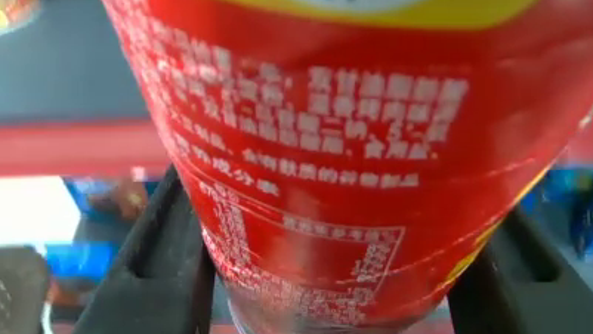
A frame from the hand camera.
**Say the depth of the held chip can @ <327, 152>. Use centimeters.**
Around 4 cm.

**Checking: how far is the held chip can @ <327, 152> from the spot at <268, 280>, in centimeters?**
Around 3 cm.

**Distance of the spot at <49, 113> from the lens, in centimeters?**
Around 30 cm.

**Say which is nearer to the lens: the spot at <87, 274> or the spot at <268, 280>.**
The spot at <268, 280>.

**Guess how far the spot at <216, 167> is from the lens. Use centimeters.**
Around 5 cm.

